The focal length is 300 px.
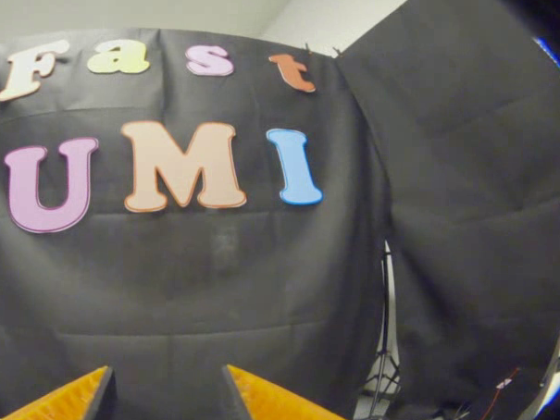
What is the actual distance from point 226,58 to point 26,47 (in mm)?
990

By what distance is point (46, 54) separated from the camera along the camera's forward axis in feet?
2.81

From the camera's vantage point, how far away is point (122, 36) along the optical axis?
104.3 cm

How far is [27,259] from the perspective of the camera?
0.57m

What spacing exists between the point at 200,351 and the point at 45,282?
1.537 feet

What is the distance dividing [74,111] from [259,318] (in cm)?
97.9

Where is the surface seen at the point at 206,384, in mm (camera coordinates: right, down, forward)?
(-154, 526, 645)

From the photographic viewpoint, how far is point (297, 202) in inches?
37.88

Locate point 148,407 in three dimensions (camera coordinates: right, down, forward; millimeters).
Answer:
(-291, 595, 557)

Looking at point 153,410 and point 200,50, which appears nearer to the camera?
point 153,410

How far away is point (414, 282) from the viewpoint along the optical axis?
3.653 feet

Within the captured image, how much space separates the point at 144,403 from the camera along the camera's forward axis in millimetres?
558

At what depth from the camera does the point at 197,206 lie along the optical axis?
0.83 m

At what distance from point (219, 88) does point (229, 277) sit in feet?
2.62

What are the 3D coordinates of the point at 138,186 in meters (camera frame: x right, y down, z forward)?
(-0.394, -0.083, 0.773)

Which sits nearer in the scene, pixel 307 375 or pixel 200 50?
pixel 307 375

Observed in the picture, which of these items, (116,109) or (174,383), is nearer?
(174,383)

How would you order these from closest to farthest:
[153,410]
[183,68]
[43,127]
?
[153,410]
[43,127]
[183,68]

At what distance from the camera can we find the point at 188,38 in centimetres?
114.6

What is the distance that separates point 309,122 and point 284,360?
977 mm

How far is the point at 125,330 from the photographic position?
617 mm

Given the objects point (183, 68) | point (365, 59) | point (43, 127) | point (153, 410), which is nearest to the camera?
point (153, 410)

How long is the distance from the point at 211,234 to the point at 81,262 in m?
0.37
